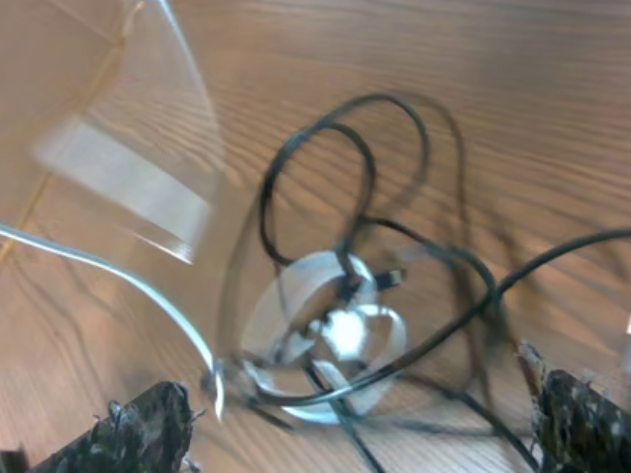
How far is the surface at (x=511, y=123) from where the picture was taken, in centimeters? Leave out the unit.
31.4
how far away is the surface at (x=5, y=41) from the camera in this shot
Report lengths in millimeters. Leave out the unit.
767
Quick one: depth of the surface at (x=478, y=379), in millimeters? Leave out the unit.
270
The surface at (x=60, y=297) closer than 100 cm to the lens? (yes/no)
Yes
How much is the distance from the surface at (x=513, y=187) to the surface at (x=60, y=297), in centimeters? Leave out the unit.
59.4
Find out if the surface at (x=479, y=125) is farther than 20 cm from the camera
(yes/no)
Yes
